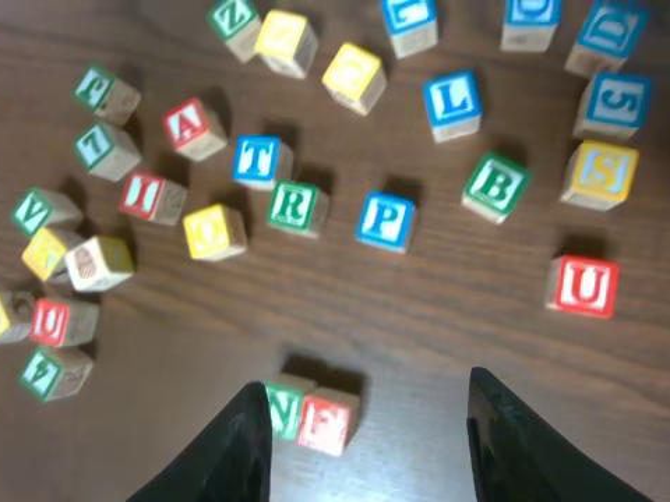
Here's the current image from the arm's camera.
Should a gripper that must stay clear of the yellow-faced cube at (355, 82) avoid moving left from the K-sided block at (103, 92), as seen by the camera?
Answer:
no
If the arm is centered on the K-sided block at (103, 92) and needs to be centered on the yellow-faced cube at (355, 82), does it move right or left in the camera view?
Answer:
right
